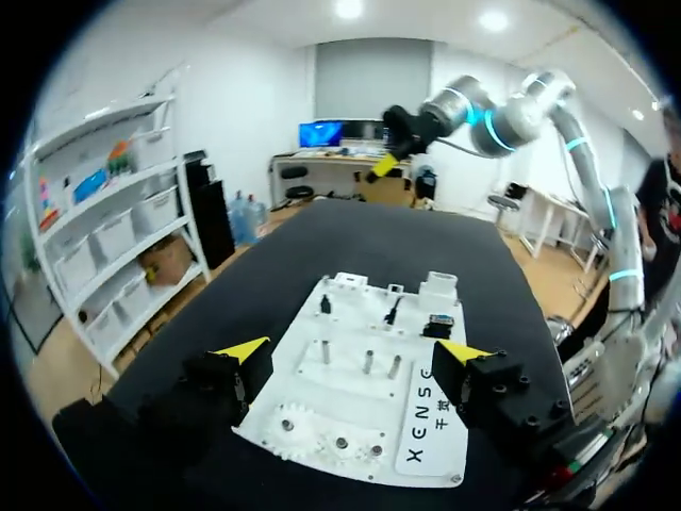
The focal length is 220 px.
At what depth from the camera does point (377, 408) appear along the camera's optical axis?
20.3cm

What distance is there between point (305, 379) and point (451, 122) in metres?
0.502

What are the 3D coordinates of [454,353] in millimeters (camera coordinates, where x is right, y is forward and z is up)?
(46, 85, -41)

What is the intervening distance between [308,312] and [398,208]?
1.975ft

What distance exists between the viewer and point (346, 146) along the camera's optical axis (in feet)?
9.250

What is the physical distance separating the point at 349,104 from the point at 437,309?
129.02 inches

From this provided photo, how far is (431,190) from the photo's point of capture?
8.139ft

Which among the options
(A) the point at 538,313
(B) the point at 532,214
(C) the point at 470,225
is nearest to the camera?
(A) the point at 538,313

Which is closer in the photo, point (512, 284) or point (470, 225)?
point (512, 284)

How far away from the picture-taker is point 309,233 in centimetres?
59.2

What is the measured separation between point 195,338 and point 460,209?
122.98 inches

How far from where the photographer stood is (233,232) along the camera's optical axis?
190.4 cm

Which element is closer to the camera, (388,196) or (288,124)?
(388,196)

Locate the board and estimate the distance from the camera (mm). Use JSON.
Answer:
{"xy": [358, 411], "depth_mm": 200}

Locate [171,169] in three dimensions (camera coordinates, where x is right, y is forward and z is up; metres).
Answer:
(-1.406, 1.234, 0.712)

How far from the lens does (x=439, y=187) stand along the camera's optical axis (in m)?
2.718

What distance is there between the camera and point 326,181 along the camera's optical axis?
2.978m

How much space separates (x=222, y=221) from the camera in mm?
1618
